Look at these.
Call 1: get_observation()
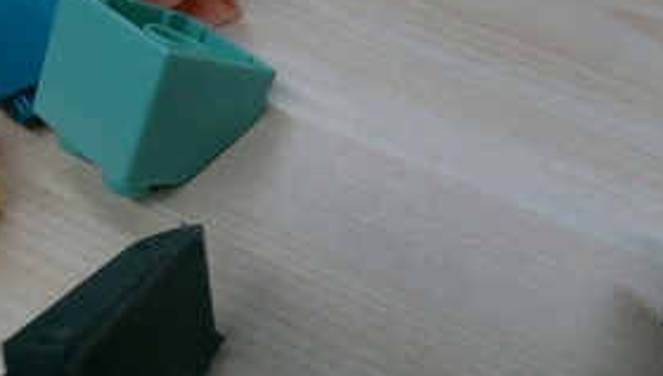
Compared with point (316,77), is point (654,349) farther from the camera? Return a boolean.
false
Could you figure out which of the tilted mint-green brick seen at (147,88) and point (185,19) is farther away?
point (185,19)
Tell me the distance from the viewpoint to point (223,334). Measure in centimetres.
10.1
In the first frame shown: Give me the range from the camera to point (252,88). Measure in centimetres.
12.0
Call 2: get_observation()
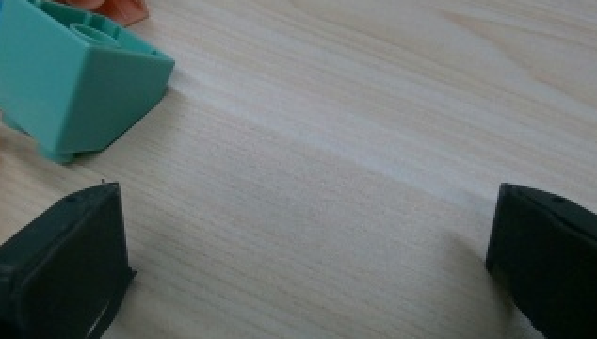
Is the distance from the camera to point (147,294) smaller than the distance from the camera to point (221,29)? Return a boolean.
true
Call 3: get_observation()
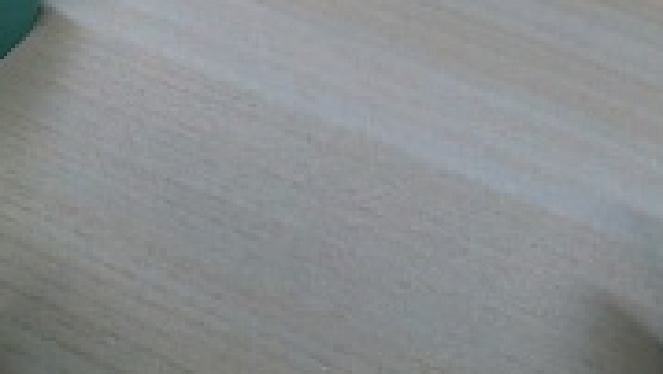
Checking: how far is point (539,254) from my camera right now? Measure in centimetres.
11.0
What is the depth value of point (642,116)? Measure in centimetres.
12.2
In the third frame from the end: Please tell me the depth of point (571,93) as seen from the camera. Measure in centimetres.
12.2
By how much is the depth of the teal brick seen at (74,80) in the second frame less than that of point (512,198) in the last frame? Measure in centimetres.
2.3
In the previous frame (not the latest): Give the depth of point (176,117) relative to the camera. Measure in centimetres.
11.9
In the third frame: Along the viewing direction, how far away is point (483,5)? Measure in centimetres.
12.9
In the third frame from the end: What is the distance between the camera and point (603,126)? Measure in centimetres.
11.6
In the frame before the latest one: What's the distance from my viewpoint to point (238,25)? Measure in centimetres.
13.8
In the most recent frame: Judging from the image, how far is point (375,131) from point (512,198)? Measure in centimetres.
2.1
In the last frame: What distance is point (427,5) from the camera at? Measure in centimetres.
12.8
